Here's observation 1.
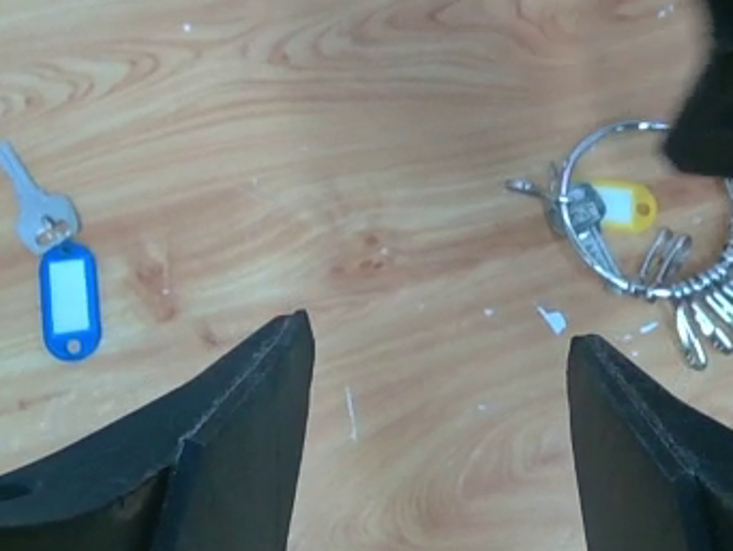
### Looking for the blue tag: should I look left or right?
left

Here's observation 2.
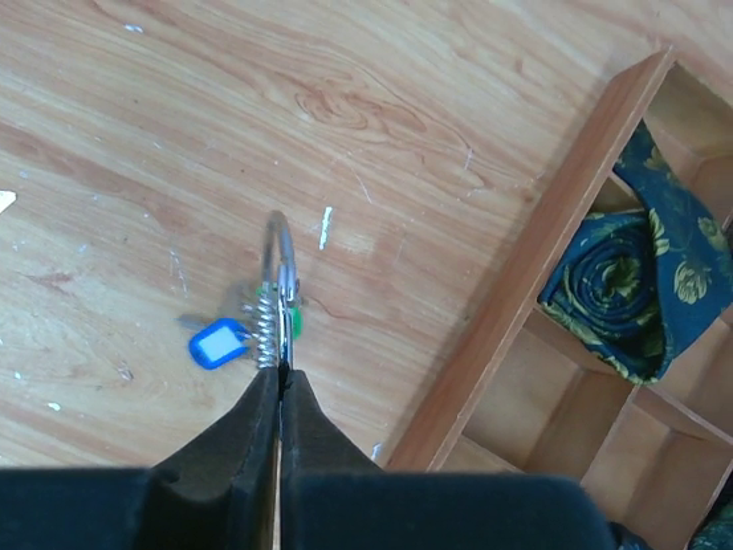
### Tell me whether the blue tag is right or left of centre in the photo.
left

